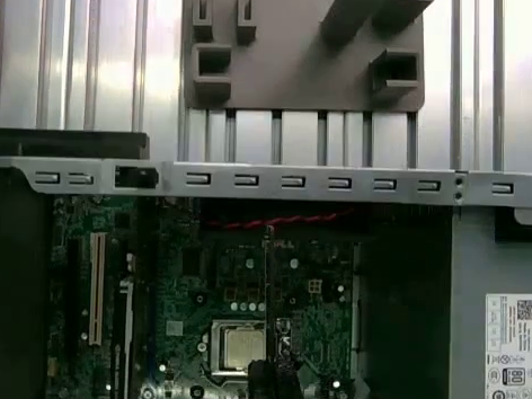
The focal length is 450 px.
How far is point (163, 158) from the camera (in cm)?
37.5
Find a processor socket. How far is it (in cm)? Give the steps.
Position in the image: (237, 338)
Endpoints: (237, 320), (237, 377)
Apparent size = 377 − 320 = 57 px
Real size ≈ 4.5 cm
Depth = focal length × real size ÷ apparent size = 450 × 4.5 ÷ 57 = 35.5 cm
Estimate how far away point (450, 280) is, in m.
0.23
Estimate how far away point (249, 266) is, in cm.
35.6
